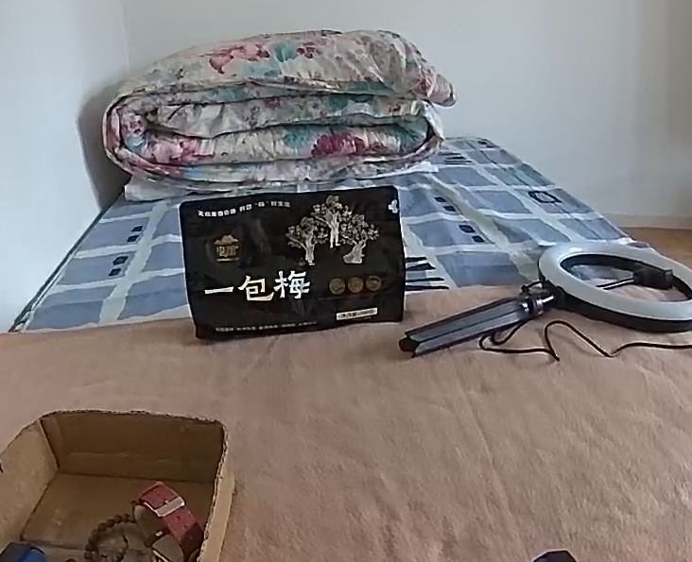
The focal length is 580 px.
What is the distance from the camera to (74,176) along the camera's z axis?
1070 millimetres

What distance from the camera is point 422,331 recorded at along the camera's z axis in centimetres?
59.8

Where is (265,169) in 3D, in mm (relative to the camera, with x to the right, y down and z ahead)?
(-169, -244, 1244)

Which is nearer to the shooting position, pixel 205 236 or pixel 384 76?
pixel 205 236

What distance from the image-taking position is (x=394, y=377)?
565mm

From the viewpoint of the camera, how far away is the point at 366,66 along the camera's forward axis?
1.161 metres

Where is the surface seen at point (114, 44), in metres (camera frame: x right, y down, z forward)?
(-0.588, -0.657, 1.390)

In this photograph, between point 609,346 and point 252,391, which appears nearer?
point 252,391

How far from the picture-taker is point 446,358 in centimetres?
59.1

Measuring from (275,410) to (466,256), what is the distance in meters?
0.452

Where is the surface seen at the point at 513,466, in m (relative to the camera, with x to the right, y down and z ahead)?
(0.139, 0.145, 0.444)

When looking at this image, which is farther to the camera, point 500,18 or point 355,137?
point 500,18

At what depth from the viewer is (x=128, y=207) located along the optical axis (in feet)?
3.966

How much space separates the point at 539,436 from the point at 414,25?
1440mm

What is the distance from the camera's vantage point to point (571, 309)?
683mm

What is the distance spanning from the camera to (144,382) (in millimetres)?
562

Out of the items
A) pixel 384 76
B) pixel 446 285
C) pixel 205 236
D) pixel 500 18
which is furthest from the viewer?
pixel 500 18

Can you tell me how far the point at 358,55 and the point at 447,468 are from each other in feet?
3.121

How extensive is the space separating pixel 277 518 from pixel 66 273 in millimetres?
671

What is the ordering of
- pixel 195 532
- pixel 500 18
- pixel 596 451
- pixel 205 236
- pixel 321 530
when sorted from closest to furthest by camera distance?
pixel 195 532 < pixel 321 530 < pixel 596 451 < pixel 205 236 < pixel 500 18

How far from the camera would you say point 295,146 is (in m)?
1.230

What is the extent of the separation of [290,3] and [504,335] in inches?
50.67

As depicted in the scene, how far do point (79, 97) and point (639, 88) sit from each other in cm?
168.9
